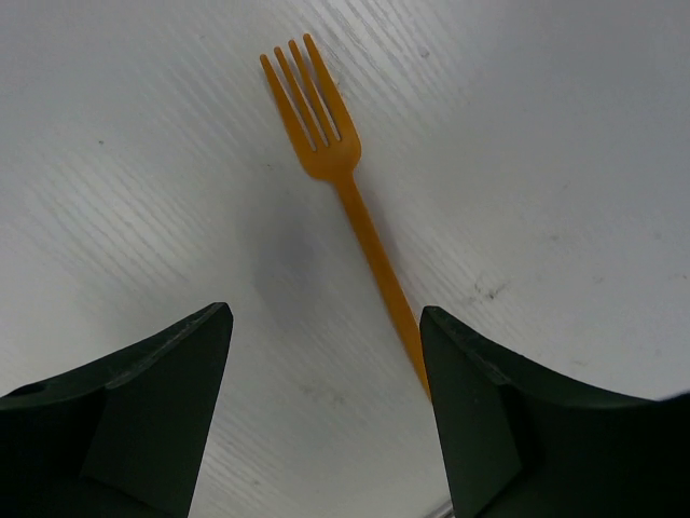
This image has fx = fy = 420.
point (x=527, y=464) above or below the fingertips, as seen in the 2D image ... below
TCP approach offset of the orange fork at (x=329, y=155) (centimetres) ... 4.6
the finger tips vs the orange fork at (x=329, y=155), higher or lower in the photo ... lower
